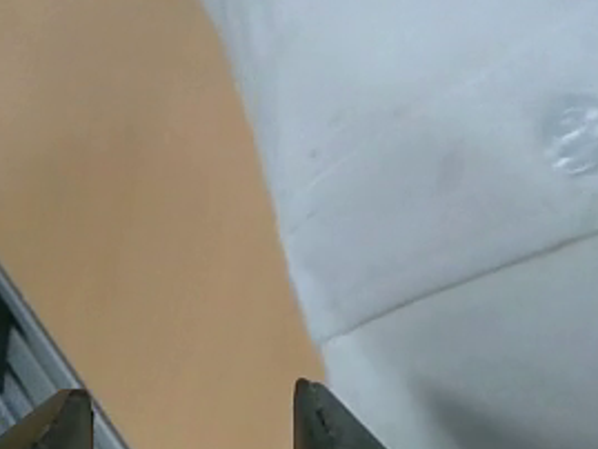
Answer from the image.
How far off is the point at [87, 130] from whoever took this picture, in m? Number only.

0.319

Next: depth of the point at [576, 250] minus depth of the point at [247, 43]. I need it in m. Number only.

-0.054

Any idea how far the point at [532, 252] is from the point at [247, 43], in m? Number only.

0.082

